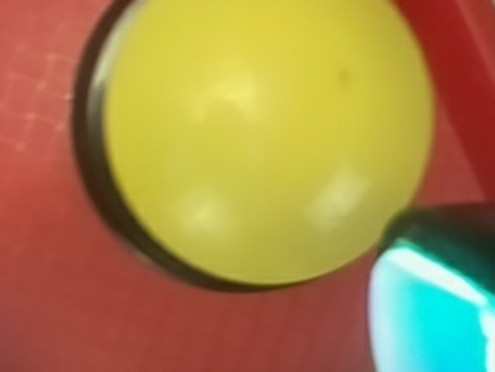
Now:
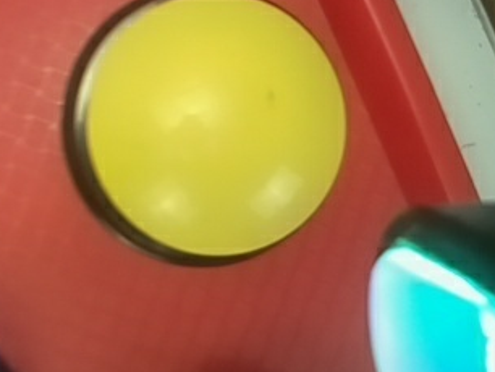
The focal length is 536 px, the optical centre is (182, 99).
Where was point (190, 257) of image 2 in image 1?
[234, 284]
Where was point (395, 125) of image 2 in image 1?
[475, 109]
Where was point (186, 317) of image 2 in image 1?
[231, 351]
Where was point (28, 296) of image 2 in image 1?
[38, 334]
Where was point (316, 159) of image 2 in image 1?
[399, 156]
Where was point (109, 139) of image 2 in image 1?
[133, 141]
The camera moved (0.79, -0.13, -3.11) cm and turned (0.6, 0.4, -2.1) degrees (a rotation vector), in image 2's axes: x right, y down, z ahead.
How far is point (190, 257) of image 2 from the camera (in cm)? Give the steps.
Match in image 1: (234, 284)
Lens distortion: small
Without the rotation = (234, 284) rotated by (-0.6, -0.4, 2.1) degrees = (223, 292)
Parallax in y = 292 − 257 = 35 px
Pixels from centre = 292 − 99 = 193 px
Depth = (focal length × move down − pixels from centre × move ahead) / parallax = (536 × (-0.13) − 193 × (-3.11)) / 35 = (-69.68 − (-600.23)) / 35 = 530.55 / 35 = 15.2 cm
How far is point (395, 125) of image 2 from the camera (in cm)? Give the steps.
Match in image 1: (475, 109)
Lens distortion: too large to triangulate
Depth ≈ 17.2 cm
